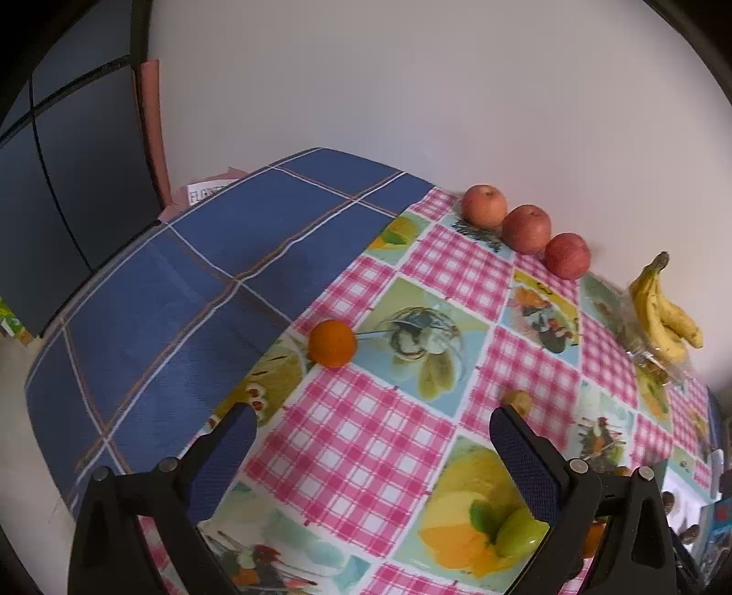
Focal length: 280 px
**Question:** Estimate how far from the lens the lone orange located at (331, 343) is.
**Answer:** approximately 8 inches

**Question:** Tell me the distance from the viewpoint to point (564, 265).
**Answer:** approximately 13 inches

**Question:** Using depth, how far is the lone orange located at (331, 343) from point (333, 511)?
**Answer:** approximately 5 inches

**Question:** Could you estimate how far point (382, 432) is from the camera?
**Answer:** approximately 8 inches

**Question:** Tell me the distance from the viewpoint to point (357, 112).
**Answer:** approximately 17 inches

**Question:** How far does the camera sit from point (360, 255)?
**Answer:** approximately 12 inches

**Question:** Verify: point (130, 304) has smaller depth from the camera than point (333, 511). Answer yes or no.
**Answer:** no

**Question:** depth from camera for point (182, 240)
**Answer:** approximately 12 inches

